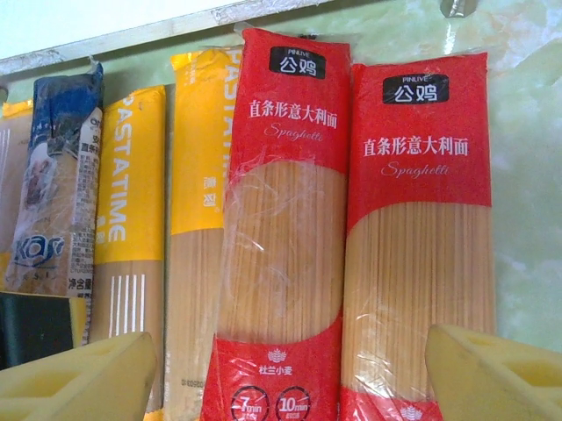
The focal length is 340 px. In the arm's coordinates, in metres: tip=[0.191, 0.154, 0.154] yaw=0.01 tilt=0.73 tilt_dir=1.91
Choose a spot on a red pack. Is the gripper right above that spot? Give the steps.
Red pack: pixel (291, 113)
Going straight down, the gripper lands at: (347, 318)
Gap right in the image ≈ -0.024 m
Gap up in the image ≈ 0.130 m
Image right, in the arm's axes = (cos(yaw), sin(yaw)) = (cos(0.01), sin(0.01)) = (1.000, 0.010)
Image up, in the arm's axes = (-sin(yaw), cos(yaw)) = (-0.010, 1.000)
Move = gap right · image right + gap up · image up = -0.024 · (1.000, 0.010) + 0.130 · (-0.010, 1.000) = (-0.025, 0.130) m
New position = tip + move = (0.191, 0.154) + (-0.025, 0.130) = (0.166, 0.284) m
Length of the move = √((-0.025)² + 0.130²) = 0.132 m
Lined up (within 0.02 m)? 0.132 ≥ 0.02, so no
